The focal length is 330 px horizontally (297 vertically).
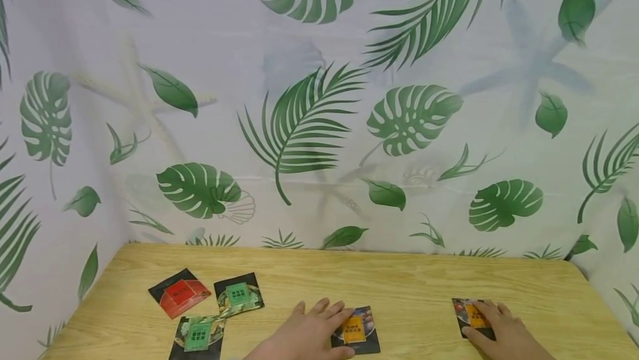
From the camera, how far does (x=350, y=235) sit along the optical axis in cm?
69.9

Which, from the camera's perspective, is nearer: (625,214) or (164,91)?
(164,91)

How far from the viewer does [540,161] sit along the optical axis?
0.563 meters

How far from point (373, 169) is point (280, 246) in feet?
0.957

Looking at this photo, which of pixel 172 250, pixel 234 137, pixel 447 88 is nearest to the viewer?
pixel 447 88

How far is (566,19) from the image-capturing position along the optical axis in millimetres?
430

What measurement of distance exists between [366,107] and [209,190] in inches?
12.97

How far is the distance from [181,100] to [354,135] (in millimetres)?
270

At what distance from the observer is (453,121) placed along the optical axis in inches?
20.79

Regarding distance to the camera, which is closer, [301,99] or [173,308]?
[301,99]

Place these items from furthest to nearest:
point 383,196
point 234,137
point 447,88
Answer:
point 383,196 > point 234,137 > point 447,88

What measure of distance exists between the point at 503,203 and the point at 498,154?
0.124m

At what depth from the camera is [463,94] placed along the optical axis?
0.500 meters

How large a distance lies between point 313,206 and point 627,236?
581 millimetres

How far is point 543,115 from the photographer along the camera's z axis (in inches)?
20.21

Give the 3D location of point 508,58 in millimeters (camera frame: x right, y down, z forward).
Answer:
(267, -190, 466)

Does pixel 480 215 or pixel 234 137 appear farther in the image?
pixel 480 215

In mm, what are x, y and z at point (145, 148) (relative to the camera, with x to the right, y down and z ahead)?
(-290, -58, 571)

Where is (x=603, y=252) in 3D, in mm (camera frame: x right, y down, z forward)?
(569, 160, 629)

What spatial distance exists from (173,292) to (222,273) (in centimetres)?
9.3

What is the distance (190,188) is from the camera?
619 mm

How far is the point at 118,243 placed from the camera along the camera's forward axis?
694 millimetres

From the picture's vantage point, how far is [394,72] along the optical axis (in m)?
0.472
